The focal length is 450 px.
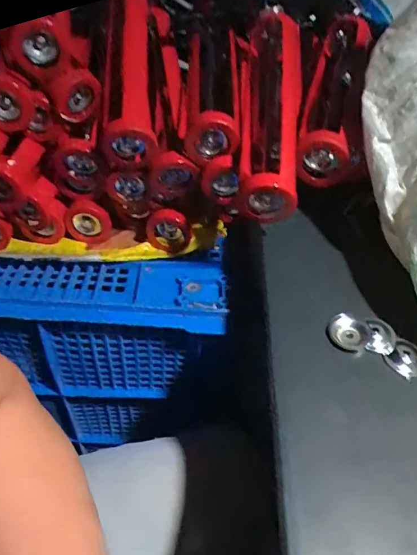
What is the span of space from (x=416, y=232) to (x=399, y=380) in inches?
4.59

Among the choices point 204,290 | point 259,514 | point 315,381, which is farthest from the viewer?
point 204,290

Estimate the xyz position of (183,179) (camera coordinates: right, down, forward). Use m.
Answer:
(-0.027, -0.106, 0.486)

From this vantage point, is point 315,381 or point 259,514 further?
point 259,514

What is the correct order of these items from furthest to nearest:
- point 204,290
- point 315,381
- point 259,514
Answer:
point 204,290
point 259,514
point 315,381

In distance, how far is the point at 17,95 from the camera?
1.575ft

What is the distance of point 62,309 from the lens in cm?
46.2

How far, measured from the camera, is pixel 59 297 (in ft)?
1.58

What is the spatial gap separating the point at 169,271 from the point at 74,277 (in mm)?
108

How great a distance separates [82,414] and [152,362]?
0.16 metres

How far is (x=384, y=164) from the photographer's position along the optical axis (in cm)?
38.0

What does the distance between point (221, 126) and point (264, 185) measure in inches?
3.70

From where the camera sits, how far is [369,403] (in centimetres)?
33.9

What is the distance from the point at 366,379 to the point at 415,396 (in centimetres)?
3.8

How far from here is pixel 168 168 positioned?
462 millimetres

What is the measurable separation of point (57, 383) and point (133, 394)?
0.311 feet

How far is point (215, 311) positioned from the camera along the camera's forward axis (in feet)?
1.53

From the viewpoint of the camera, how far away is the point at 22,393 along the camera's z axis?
273 millimetres

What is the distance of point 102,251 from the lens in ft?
1.78

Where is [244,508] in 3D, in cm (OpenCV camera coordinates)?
(3.5, 22.2, 42.6)

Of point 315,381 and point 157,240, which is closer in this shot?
point 315,381

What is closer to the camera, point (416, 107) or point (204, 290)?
point (416, 107)

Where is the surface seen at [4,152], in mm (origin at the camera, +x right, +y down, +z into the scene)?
(-244, -150, 539)
